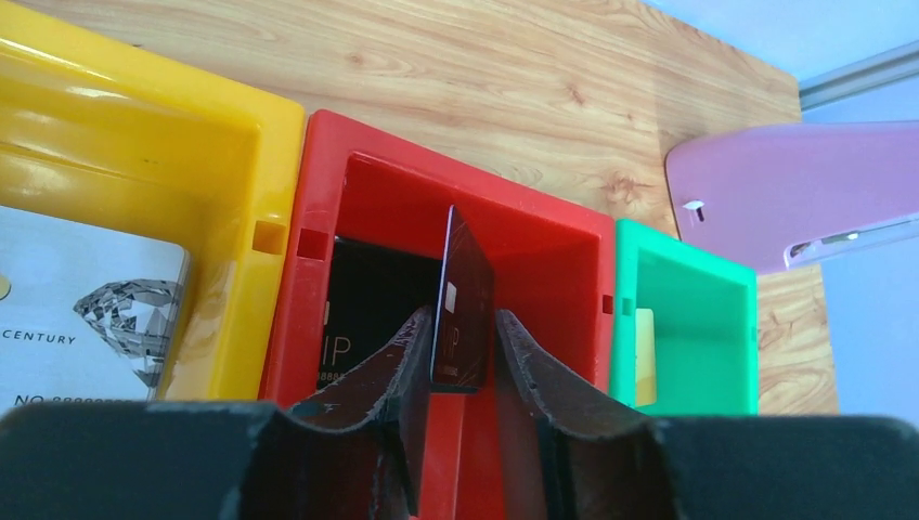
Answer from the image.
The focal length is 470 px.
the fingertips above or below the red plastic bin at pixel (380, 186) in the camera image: below
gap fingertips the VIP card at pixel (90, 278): 0.107 m
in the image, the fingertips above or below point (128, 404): above
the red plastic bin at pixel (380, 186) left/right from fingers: left by 0.024 m
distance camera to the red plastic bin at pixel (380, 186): 0.137 m
